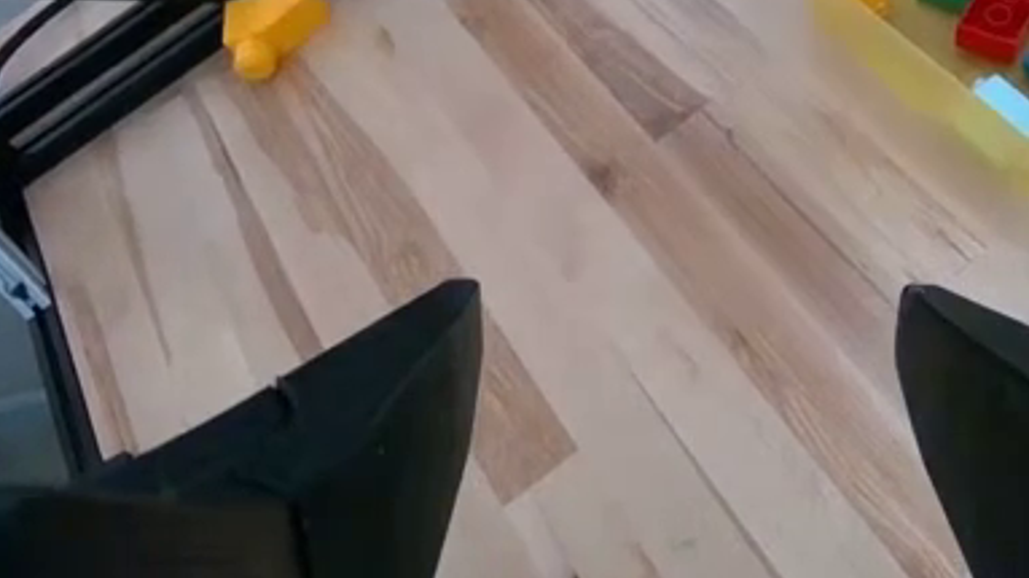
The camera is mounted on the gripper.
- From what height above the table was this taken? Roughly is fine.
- 43cm
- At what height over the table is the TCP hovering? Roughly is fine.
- 32cm
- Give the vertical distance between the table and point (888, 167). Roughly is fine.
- 0cm
